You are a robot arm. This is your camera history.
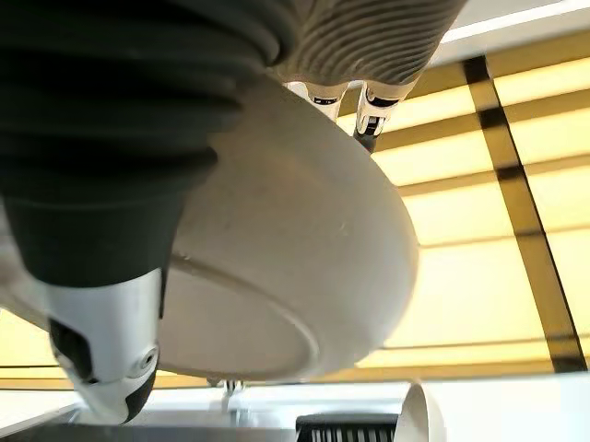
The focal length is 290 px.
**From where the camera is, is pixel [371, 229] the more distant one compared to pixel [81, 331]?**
Yes

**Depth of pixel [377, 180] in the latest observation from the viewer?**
9.1 cm

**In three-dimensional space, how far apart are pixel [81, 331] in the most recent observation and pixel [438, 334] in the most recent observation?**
67.1 cm

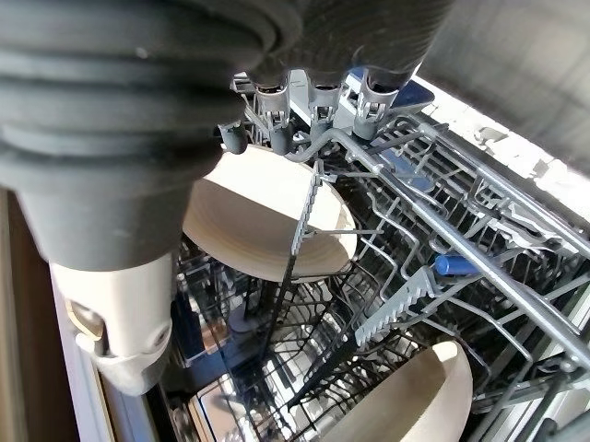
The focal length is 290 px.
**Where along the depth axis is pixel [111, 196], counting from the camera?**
4.8 cm

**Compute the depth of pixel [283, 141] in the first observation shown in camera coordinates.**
7.4 cm

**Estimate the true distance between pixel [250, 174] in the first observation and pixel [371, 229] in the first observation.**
4.3 cm

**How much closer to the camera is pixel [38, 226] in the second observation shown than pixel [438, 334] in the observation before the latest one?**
54.4 cm

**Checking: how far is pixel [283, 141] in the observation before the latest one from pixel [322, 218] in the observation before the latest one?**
2.5 cm

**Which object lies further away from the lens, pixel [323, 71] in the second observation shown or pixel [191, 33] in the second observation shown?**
Pixel [323, 71] in the second observation shown

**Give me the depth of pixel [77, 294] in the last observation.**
6.3 cm

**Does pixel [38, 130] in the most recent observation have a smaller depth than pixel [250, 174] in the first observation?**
Yes

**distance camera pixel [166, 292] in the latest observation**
7.2 cm

